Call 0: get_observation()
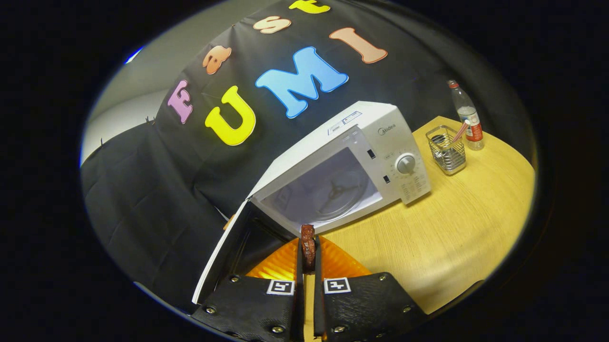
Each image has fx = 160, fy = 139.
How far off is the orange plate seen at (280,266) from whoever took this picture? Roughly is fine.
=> It's roughly 87 millimeters from the lens.
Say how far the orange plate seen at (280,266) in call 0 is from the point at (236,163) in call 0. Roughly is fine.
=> That's roughly 819 millimeters.
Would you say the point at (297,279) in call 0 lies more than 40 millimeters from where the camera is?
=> Yes
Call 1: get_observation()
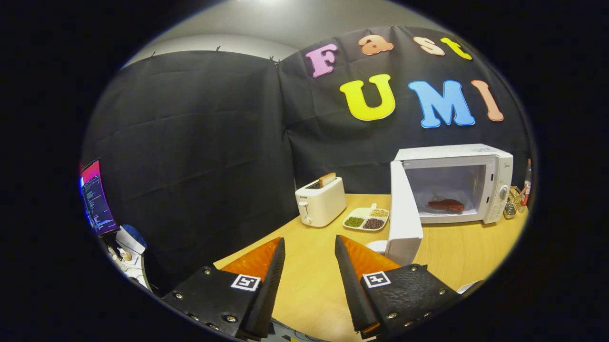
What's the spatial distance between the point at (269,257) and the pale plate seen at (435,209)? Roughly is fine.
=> About 499 millimeters.
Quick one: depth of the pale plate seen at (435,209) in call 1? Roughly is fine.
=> Close to 359 millimeters.
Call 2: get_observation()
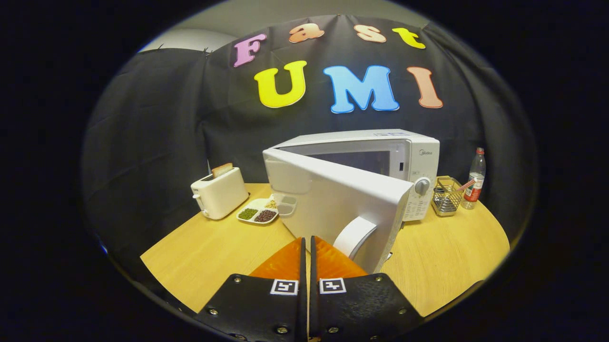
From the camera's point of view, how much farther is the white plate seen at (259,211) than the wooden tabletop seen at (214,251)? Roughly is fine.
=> Around 190 millimeters, I think.
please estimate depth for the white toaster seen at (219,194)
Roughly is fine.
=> Close to 480 millimeters.
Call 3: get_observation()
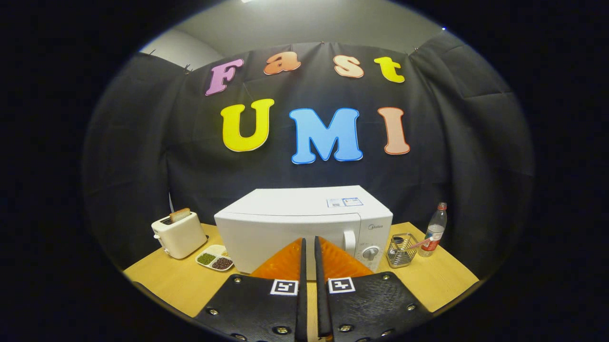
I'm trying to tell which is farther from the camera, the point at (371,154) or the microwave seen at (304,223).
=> The point at (371,154) is more distant.
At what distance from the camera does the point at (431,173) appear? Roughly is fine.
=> It's about 655 millimeters away.
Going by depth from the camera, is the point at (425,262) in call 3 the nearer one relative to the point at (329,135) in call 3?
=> Yes
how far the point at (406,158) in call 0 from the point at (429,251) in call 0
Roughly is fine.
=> Around 195 millimeters.
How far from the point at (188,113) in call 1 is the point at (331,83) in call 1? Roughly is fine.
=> Roughly 836 millimeters in a straight line.
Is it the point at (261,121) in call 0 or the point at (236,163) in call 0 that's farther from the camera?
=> It's the point at (236,163) in call 0.
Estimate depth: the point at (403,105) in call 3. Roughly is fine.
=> It's 651 millimeters away.
